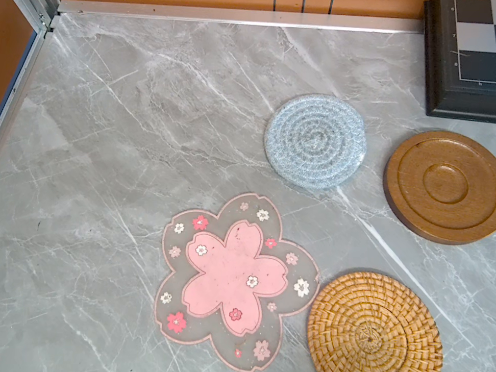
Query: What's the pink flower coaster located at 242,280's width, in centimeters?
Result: That'd be about 14.1 cm.
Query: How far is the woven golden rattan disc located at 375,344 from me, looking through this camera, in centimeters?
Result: Approximately 28.9 cm.
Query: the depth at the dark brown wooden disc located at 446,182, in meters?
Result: I'd estimate 0.334 m.
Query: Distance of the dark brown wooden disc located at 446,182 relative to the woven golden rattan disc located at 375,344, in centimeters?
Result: Best guess: 16.5 cm.
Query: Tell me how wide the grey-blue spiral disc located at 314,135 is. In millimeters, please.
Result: Somewhere near 102 mm.
